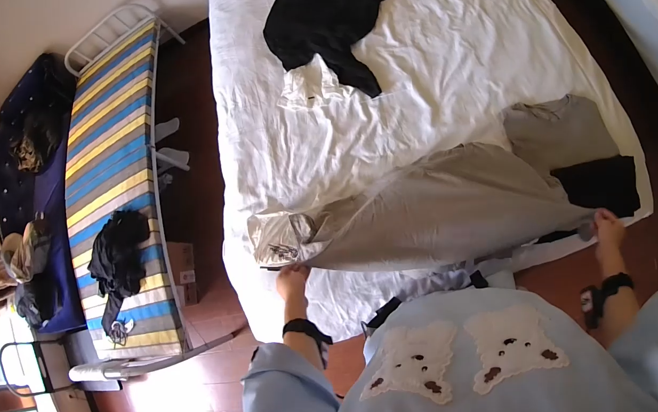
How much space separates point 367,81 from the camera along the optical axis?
2.844 feet

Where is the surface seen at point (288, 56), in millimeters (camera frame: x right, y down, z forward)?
(-139, -460, 942)

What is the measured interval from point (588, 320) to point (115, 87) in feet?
6.584

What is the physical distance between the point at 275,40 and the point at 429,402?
1.030m

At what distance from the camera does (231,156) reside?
0.944 metres

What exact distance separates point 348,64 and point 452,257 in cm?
61.2

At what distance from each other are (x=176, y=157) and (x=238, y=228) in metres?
0.910

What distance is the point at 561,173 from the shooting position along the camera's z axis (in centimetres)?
103.7

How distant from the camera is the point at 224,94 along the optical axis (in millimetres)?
996

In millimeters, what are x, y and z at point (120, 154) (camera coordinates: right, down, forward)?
(-1005, -220, 1319)

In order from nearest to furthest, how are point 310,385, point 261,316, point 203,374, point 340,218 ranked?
point 310,385, point 340,218, point 261,316, point 203,374

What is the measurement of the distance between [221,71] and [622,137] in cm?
126.5

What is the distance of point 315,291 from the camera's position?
2.582 ft

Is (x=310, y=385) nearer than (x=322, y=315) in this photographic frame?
Yes

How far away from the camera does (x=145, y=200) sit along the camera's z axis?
1238mm

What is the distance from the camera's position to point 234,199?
0.922 m

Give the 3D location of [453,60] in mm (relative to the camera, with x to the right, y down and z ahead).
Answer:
(349, -419, 825)

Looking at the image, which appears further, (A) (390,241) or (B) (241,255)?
(B) (241,255)

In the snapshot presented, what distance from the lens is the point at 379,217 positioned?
65.6 cm

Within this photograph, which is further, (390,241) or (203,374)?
(203,374)

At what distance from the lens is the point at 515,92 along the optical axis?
74.8 centimetres

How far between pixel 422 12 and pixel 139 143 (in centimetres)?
129.2

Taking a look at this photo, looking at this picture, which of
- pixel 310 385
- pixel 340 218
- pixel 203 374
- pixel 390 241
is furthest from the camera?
pixel 203 374
